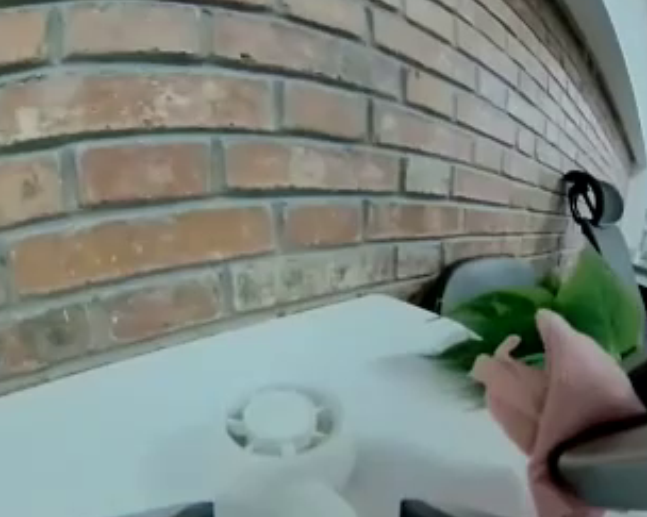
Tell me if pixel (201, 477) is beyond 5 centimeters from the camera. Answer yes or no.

Yes.

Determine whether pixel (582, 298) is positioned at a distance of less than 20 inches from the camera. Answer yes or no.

Yes.

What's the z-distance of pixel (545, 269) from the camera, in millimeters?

Close to 908 millimeters.

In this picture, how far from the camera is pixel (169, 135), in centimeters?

25.1 centimeters, roughly.

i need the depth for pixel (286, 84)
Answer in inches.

12.1 inches from the camera.

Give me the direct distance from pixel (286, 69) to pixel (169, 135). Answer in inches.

About 5.1 inches apart.

